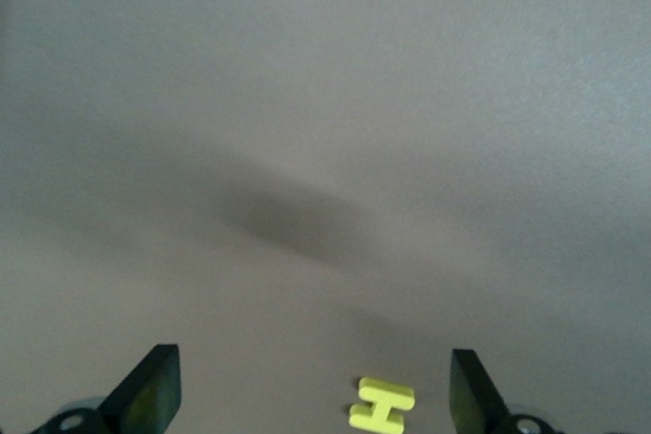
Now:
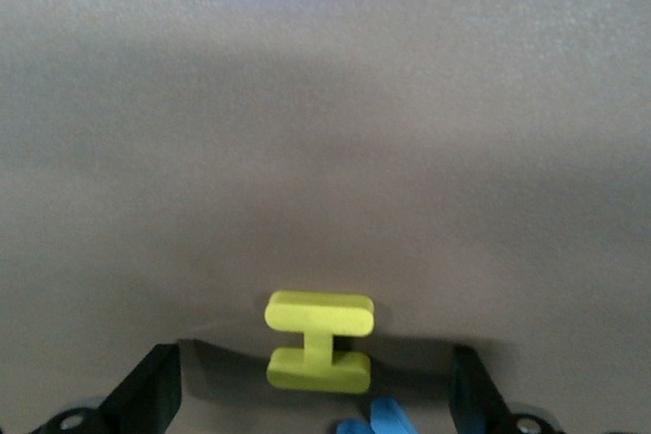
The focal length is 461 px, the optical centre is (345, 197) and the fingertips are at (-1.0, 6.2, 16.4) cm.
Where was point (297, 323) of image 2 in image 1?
[374, 397]
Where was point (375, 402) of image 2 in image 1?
out of view
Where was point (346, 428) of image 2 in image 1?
out of view
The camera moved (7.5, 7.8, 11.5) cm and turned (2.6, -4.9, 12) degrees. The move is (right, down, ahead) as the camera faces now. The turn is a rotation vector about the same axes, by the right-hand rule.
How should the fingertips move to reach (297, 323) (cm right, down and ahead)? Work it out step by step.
Match in image 1: (374, 397)
Lens distortion: small
With the camera's turn undone = (374, 397) rotated by (-2.6, 4.9, -12) degrees = (459, 410)
Disparity in x = 459 − 297 = 162 px
Pixels from centre = 459 − 345 = 114 px
Depth = (focal length × move right − pixels from centre × move ahead) ÷ disparity = (461 × 7.5 − 114 × 11.5) ÷ 162 = (3457.5 − 1311) ÷ 162 = 2146.5 ÷ 162 = 13.2 cm
Right of the camera = (x − centre x) × depth ÷ focal length = (297 − 345) × 13.2 ÷ 461 = -1.4 cm
Down from the camera = (y − centre y) × depth ÷ focal length = (323 − 197) × 13.2 ÷ 461 = 3.6 cm
Offset = (right, down, depth) − fingertips = (-1.4, 3.6, 13.2) − (-1.0, 6.2, 16.4) = (-0.4, -2.6, -3.2) cm
Between the fingers? no
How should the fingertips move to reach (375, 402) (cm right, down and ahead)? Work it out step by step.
Match in image 1: out of view, so can't triangulate
Depth by eye ≈ 14.6 cm
Right of the camera = (x − centre x) × depth ÷ focal length = (375 − 345) × 14.6 ÷ 461 = 1.0 cm
Down from the camera = (y − centre y) × depth ÷ focal length = (402 − 197) × 14.6 ÷ 461 = 6.5 cm
Offset = (right, down, depth) − fingertips = (1.0, 6.5, 14.6) − (-1.0, 6.2, 16.4) = (2.0, 0.3, -1.8) cm
Between the fingers? yes
